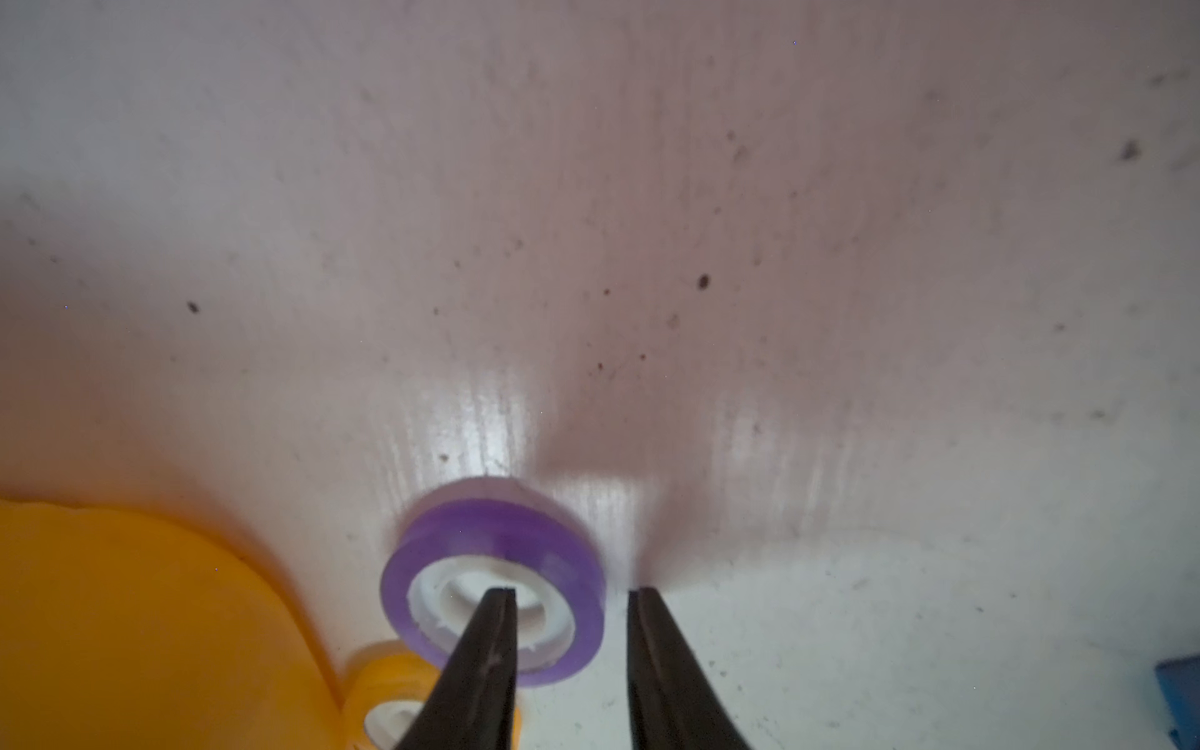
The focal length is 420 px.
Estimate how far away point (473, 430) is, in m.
0.087
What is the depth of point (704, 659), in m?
0.112
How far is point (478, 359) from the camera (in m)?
0.080
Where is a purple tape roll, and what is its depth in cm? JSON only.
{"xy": [494, 539], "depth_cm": 9.0}
